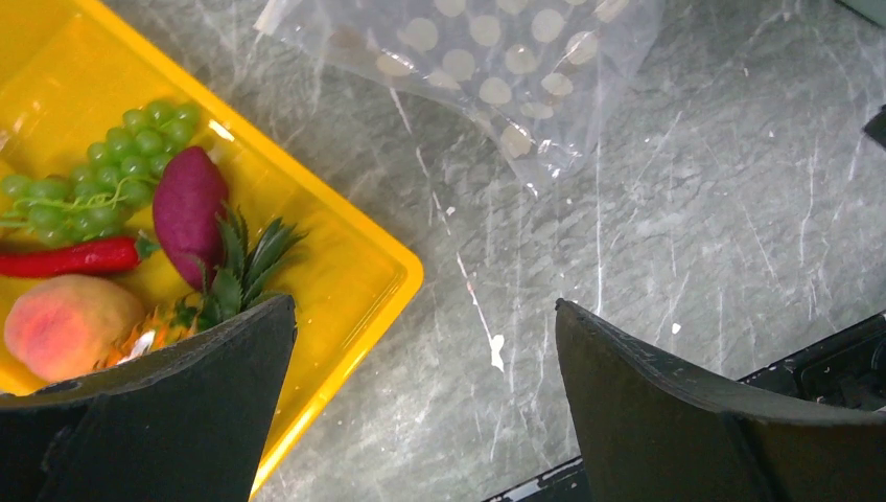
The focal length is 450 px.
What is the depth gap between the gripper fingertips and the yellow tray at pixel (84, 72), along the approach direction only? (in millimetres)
Approximately 260 millimetres
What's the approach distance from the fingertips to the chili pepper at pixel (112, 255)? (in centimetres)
Approximately 13.1 centimetres
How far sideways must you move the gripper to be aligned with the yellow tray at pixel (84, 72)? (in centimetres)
28.8 centimetres left
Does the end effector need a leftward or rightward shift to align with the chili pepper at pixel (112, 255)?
Left
